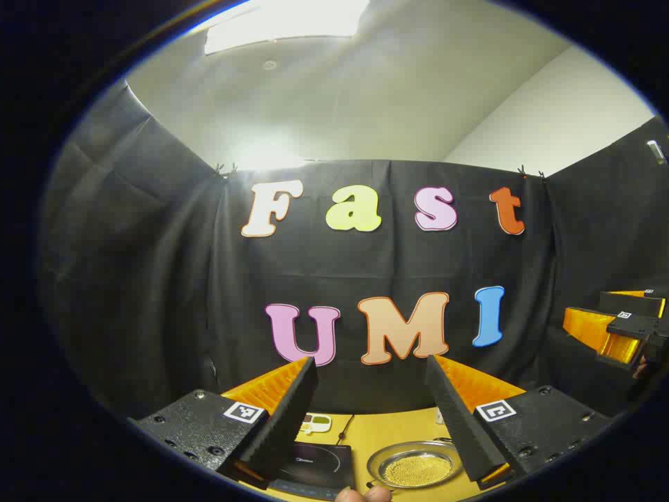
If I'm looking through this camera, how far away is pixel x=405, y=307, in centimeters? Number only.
75.5

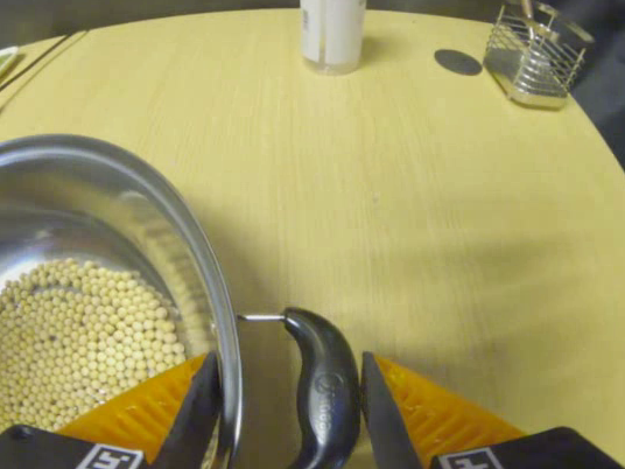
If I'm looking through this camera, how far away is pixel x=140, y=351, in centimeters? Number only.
18.8

